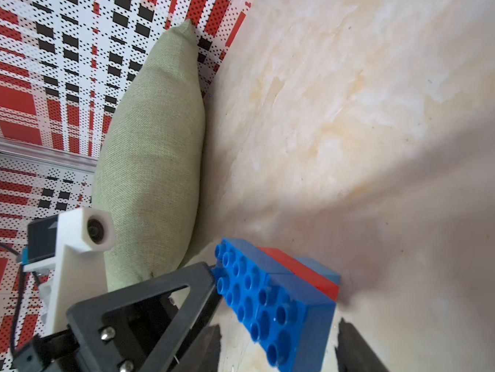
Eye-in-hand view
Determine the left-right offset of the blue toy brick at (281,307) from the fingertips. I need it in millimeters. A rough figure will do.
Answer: Right by 2 millimetres
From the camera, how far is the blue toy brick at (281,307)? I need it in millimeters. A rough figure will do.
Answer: Approximately 114 millimetres
